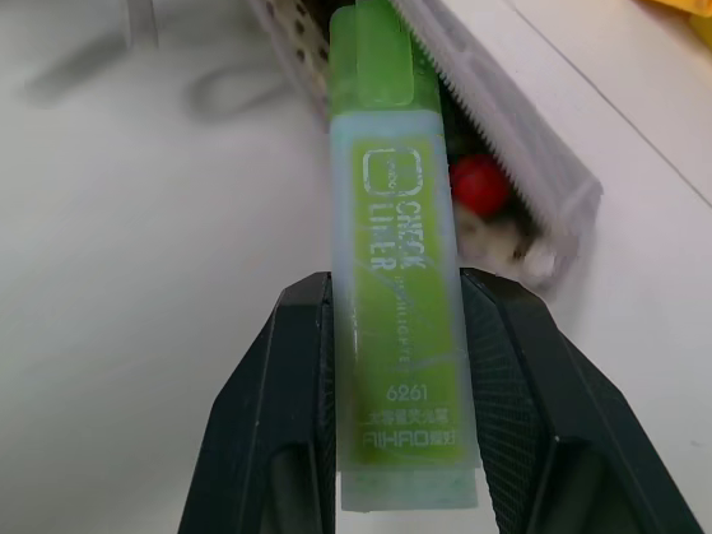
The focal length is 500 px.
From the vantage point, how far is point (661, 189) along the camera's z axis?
0.26m

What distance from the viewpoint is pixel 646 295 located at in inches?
8.63

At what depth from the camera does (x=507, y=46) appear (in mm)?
280

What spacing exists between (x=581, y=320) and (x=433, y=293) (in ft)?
0.46

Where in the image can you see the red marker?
[480,185]

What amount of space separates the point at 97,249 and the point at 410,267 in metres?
0.12

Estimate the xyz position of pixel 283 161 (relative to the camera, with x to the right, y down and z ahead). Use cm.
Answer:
(-2.8, -4.1, 19.6)

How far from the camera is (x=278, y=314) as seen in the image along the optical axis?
76mm

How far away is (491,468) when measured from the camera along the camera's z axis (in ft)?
0.25

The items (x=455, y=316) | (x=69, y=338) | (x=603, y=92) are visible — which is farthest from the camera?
(x=603, y=92)

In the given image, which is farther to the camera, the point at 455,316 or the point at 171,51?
the point at 171,51

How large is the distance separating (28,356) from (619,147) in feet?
0.91

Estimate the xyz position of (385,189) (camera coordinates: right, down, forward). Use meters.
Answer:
(0.005, -0.015, 0.095)

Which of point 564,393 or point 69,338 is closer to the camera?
point 564,393

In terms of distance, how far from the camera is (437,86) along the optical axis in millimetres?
105

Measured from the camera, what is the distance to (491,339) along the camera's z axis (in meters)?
0.08

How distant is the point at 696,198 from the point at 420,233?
0.788 feet

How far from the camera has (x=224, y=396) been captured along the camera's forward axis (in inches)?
2.54
